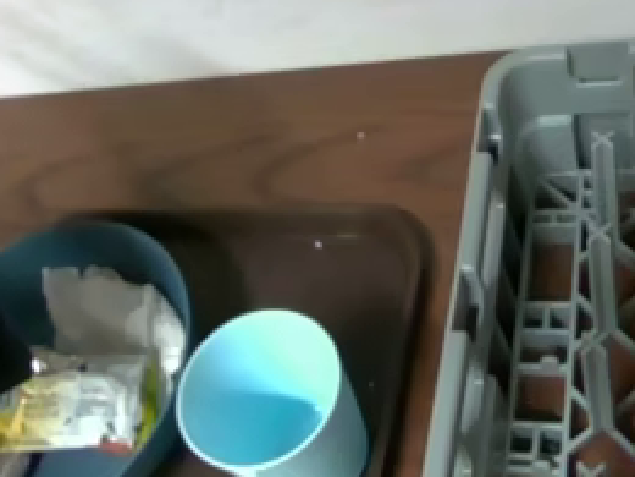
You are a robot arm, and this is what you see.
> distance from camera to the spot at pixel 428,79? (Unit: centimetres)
55.0 cm
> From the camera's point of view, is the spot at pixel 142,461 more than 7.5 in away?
yep
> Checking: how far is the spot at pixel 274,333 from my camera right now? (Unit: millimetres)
370 mm
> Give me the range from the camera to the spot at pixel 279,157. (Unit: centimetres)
55.5 cm
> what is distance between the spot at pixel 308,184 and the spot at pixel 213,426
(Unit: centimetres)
20.9 cm
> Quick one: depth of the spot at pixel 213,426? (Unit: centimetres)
36.5 cm
